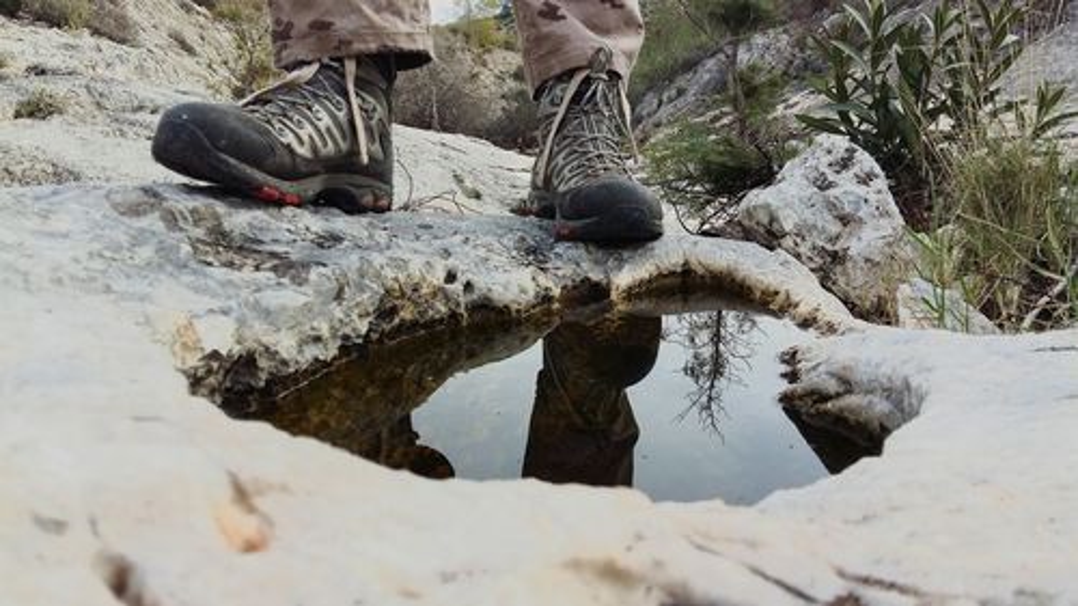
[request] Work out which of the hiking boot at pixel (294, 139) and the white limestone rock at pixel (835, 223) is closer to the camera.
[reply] the hiking boot
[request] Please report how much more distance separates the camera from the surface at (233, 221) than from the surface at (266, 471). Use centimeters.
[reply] around 60 centimetres
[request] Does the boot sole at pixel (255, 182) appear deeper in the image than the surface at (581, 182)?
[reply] nope
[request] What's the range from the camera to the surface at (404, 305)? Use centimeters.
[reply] around 153 centimetres
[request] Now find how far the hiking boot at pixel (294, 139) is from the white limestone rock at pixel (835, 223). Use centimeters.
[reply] around 86 centimetres
